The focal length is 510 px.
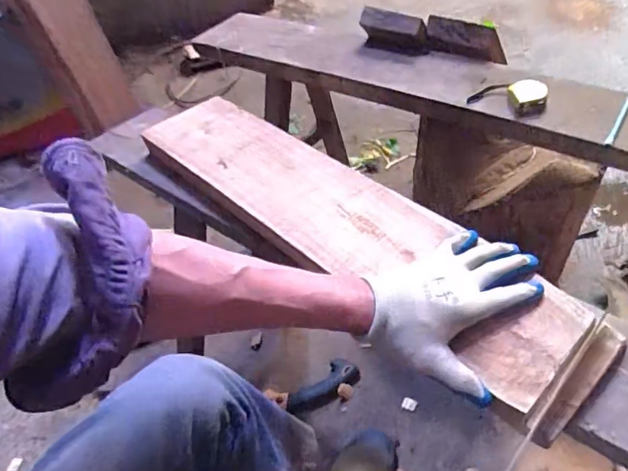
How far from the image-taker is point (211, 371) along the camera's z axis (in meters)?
0.508

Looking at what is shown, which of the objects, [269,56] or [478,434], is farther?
[269,56]

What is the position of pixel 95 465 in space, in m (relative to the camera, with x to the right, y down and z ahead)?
(-0.183, 0.197, 0.462)

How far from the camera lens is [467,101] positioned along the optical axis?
78.3 cm

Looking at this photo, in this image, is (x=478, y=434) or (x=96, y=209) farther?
(x=478, y=434)

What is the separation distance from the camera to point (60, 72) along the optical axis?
1.626 metres

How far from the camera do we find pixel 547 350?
1.381ft

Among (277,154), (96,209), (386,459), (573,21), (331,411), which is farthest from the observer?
(573,21)

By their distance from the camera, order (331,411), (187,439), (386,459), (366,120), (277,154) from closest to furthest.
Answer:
(187,439)
(277,154)
(386,459)
(331,411)
(366,120)

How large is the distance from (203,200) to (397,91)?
1.226 feet

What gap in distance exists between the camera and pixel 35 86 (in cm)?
166.5

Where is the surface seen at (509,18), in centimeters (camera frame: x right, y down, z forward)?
(84.5, -93.6, 213.2)

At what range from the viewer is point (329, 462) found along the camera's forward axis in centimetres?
82.8

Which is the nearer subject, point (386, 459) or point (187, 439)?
point (187, 439)

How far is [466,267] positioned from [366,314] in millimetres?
116

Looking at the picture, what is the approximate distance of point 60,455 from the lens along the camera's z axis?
1.517 feet

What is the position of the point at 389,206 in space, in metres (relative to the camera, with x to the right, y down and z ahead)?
(0.091, -0.035, 0.598)

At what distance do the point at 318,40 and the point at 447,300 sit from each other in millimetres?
760

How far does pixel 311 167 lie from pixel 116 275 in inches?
15.72

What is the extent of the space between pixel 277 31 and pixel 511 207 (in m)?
0.610

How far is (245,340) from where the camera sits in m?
1.130

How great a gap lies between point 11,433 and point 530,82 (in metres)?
1.138

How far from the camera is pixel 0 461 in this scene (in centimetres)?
103.4
